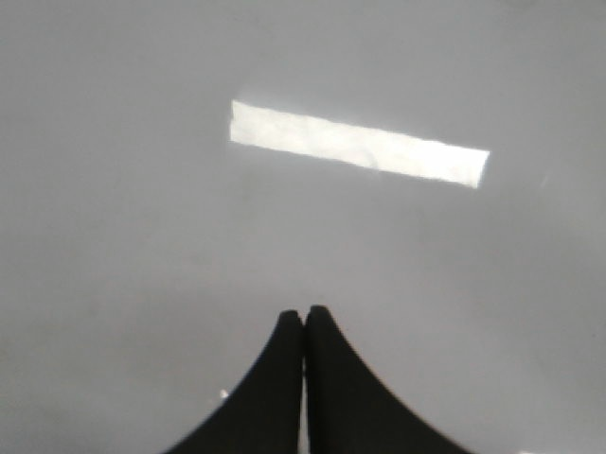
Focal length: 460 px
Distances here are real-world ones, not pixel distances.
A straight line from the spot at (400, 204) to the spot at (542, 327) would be 3 inches long.
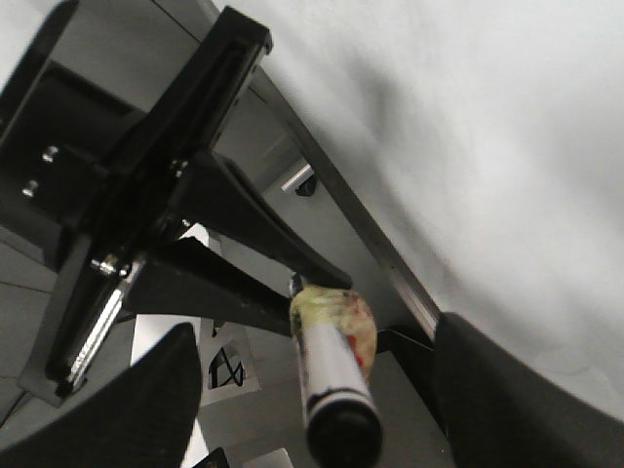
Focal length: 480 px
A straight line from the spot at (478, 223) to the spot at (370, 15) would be 5 inches long.
